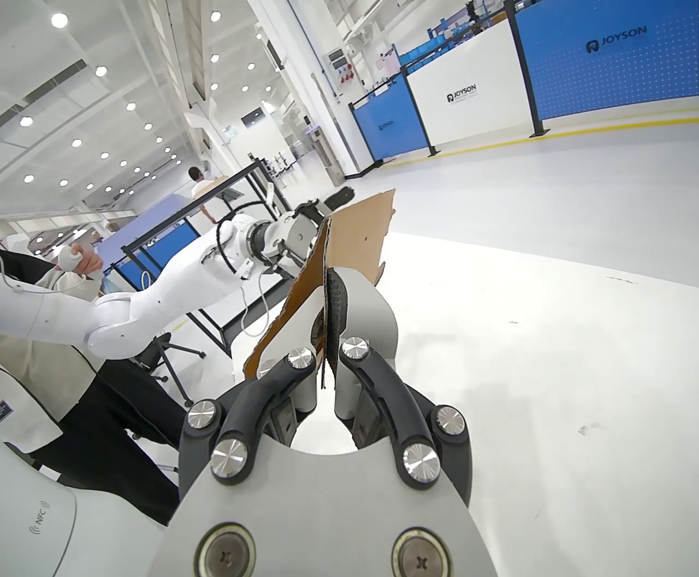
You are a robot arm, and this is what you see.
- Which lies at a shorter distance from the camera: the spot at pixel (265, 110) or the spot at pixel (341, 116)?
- The spot at pixel (341, 116)
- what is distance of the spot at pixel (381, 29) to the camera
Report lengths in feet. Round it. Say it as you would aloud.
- Twelve feet
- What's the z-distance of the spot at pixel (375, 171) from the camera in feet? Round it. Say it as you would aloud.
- Fifteen feet
